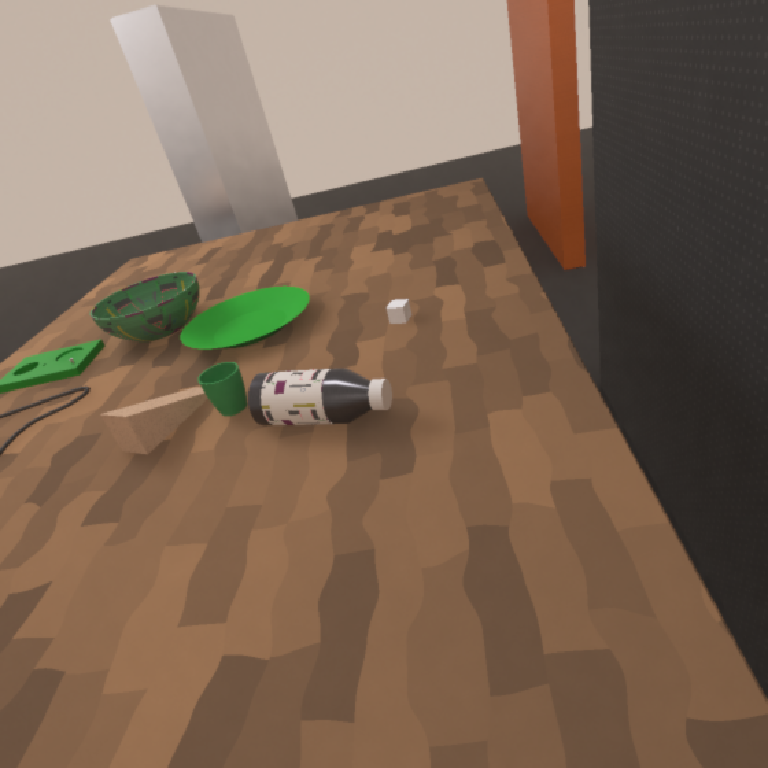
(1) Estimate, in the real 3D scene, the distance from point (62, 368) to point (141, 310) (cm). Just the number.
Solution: 15.6
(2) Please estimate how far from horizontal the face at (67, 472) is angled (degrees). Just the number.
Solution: 0
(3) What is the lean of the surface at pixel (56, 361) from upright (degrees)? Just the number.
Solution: 84
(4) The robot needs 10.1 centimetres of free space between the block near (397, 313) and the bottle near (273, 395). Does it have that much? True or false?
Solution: True.
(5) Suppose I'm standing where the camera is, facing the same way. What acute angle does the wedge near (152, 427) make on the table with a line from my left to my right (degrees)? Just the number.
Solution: 66
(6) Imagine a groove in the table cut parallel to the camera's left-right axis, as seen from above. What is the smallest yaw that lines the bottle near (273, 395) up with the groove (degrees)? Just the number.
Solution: 16
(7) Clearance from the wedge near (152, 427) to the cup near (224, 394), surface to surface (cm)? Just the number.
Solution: 3.2
